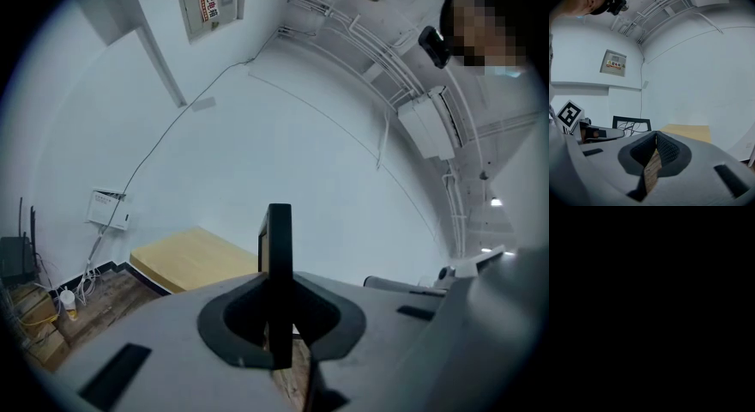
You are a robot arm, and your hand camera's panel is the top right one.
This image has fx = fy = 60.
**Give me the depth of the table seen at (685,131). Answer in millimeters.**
about 576 mm

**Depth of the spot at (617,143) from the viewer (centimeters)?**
about 6.4 cm

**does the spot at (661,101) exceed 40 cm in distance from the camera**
yes

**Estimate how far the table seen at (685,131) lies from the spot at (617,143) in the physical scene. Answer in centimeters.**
about 71.2 cm

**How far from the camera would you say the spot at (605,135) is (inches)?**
about 5.0 in

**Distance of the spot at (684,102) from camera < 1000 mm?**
yes

